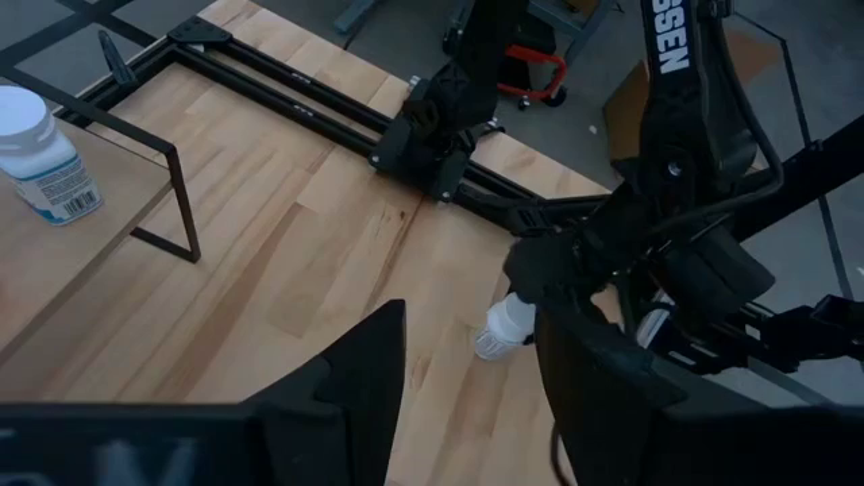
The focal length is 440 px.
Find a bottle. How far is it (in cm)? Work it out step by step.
Location: (508, 330)
Edge pixels: (487, 311), (520, 345)
Size in pixels = sqrt((520 - 487)^2 + (345 - 311)^2) = 47 px
True size: about 5.2 cm
Distance = focal length * true size / size in pixels = 440 * 5.2 / 47 = 48.7 cm
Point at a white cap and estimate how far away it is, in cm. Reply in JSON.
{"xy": [24, 116], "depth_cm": 24.9}
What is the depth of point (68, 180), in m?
0.280
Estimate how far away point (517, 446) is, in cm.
48.2
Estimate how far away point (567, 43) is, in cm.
220.5
